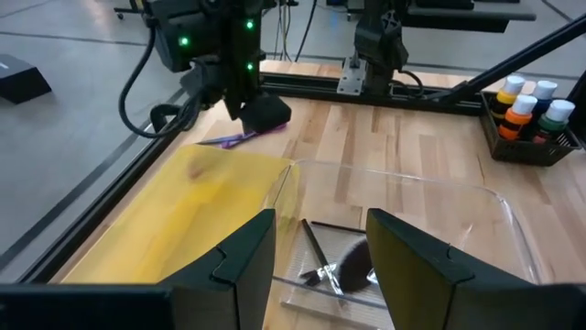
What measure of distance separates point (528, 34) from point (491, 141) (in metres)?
3.657

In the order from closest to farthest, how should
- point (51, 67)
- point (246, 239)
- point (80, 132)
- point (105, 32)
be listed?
point (246, 239), point (80, 132), point (51, 67), point (105, 32)

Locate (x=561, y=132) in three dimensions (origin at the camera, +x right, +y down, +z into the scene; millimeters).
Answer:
(412, -55, 454)

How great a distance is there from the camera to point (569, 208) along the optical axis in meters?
0.419

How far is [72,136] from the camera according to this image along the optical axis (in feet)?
6.886

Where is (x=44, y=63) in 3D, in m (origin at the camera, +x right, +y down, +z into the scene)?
(-2.547, -1.054, 2.971)

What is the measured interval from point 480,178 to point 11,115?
3.151 meters

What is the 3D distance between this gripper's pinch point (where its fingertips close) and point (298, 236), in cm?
29.9

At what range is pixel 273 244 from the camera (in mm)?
95

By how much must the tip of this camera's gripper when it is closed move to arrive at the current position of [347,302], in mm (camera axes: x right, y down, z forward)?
(48, 133, 225)

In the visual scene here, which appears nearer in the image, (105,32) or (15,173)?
(15,173)

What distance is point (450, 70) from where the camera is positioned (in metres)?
2.599

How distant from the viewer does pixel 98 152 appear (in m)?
1.955

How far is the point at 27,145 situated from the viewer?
2.033 metres

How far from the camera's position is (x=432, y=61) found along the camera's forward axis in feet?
8.968

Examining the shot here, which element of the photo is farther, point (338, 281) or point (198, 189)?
point (198, 189)

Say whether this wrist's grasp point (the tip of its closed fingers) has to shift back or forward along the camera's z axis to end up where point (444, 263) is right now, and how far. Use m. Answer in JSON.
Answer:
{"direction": "back", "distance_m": 0.044}

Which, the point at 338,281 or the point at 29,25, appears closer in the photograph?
the point at 338,281

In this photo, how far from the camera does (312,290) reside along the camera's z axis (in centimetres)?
33.8

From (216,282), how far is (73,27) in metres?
4.943

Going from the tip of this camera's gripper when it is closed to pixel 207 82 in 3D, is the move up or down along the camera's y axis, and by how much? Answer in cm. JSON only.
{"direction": "up", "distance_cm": 13.0}

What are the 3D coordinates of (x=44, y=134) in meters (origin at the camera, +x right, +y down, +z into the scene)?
(-1.815, -0.242, 2.117)

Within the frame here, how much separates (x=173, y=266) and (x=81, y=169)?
189.4cm

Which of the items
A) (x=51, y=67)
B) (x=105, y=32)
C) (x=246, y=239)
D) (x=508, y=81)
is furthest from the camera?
(x=105, y=32)

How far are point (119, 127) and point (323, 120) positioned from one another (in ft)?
6.752

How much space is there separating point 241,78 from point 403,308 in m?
0.380

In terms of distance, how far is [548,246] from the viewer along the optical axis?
37.7 cm
